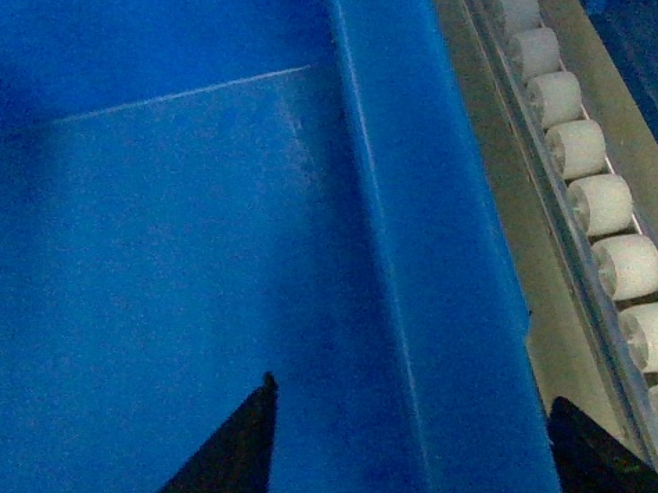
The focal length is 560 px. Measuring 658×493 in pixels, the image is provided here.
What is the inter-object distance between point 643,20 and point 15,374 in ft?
1.131

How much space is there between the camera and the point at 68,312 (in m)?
0.254

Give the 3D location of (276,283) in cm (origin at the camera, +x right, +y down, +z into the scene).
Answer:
(-2.3, 1.6, 24.3)

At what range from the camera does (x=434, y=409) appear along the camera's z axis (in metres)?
0.066

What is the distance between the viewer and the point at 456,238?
7.1 centimetres

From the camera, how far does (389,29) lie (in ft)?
0.285

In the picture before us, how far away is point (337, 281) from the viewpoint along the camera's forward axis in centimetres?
24.1

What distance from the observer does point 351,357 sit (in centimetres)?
22.6

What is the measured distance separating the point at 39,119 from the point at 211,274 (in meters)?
0.131

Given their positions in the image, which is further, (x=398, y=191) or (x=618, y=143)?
(x=618, y=143)

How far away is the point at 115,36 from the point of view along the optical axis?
256 millimetres

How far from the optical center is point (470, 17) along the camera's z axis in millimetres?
347

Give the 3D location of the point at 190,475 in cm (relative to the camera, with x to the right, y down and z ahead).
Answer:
(-1.9, 3.2, 7.6)

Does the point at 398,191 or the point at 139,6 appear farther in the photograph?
the point at 139,6

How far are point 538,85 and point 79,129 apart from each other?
244 mm

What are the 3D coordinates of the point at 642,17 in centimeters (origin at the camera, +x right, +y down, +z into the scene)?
(15.8, -11.6, 27.9)

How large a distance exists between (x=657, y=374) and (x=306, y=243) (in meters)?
0.158

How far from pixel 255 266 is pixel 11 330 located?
4.64 inches

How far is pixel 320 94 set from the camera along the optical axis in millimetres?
280

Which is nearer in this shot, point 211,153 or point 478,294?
point 478,294

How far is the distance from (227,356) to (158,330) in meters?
0.034
